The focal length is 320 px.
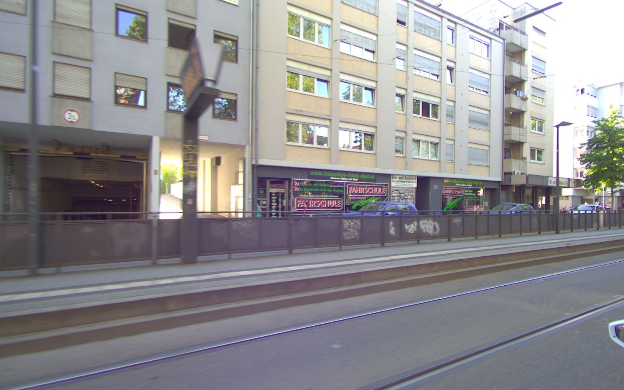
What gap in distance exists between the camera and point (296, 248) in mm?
7801

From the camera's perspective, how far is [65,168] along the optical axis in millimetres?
21861

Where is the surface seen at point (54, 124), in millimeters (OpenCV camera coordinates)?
(-10054, -2718, 12380)

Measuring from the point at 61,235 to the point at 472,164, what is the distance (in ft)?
87.5

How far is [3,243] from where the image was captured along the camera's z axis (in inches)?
196

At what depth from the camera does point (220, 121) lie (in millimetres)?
15532

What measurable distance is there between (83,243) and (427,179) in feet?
70.9

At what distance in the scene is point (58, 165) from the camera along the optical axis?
2166 centimetres

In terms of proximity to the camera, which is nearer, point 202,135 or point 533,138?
point 202,135

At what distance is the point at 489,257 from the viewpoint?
7388 mm

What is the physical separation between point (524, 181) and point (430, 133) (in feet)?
33.1

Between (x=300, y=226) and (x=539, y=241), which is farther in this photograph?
(x=539, y=241)

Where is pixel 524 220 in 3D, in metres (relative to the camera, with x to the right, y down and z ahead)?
(8.42, 0.90, 12.83)

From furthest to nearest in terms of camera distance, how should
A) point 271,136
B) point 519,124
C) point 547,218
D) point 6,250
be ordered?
point 519,124 > point 271,136 > point 547,218 > point 6,250

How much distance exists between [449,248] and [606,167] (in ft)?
106

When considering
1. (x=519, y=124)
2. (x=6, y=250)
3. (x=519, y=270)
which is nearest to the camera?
(x=6, y=250)

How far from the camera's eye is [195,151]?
6.14 metres

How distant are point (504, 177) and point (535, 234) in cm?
1846

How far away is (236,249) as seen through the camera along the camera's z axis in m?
6.77

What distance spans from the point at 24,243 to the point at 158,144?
12832 millimetres

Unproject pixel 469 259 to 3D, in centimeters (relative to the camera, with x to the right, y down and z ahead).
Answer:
(337, 130, 696)

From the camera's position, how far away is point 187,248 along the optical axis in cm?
611

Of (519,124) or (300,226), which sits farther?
(519,124)
